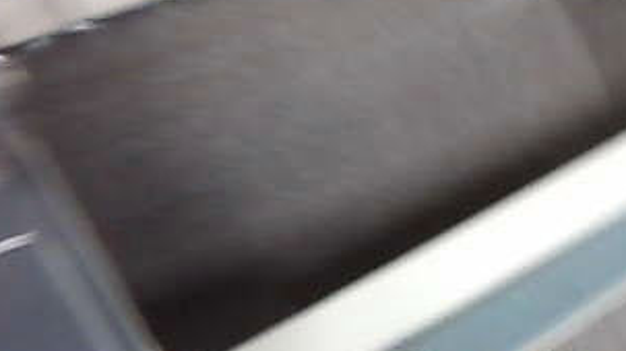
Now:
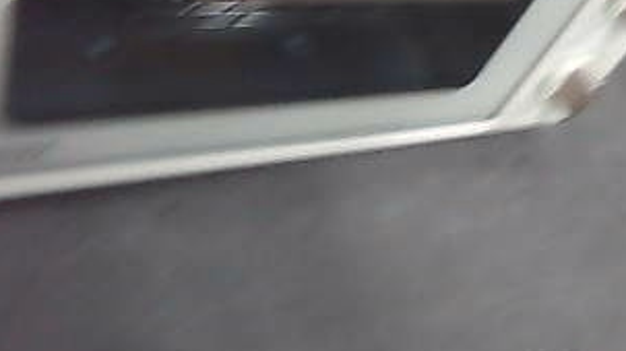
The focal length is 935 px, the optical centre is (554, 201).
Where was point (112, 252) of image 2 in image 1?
[144, 55]
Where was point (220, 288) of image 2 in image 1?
[306, 90]
